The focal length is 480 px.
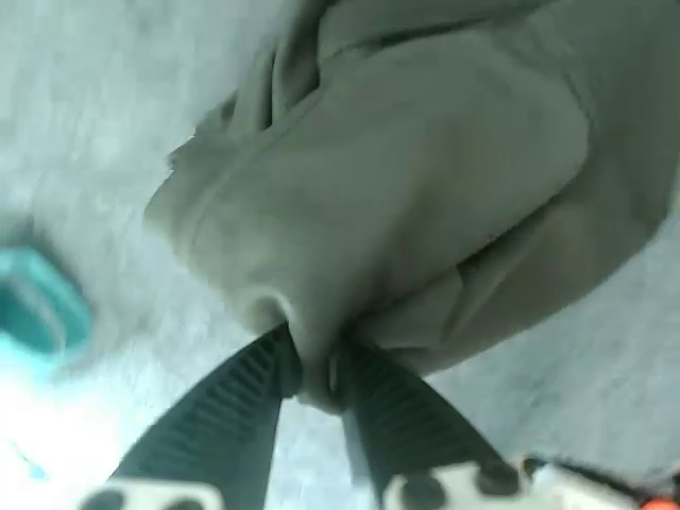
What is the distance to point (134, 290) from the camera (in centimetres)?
24.6

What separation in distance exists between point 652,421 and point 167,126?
0.28 meters

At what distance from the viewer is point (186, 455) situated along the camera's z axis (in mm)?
84

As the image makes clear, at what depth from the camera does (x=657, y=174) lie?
20.0 centimetres

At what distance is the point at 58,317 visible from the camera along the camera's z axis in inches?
9.13

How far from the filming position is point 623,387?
0.24 meters

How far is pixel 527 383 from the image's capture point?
24.3 cm

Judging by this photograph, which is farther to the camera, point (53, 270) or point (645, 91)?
point (53, 270)

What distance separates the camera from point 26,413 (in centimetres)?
27.1

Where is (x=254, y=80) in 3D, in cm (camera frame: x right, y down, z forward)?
(-3.5, -7.3, 20.1)

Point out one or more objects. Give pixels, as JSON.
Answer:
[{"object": "brown shirt", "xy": [425, 181]}]

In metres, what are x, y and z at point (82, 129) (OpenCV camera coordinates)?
(-0.121, -0.060, 0.227)

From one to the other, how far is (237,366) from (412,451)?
0.05 meters

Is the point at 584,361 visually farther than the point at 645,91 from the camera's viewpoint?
Yes

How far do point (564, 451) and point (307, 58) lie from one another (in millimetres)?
231

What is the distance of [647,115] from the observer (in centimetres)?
19.6

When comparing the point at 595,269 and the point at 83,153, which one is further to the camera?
the point at 83,153

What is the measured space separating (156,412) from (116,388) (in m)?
0.03
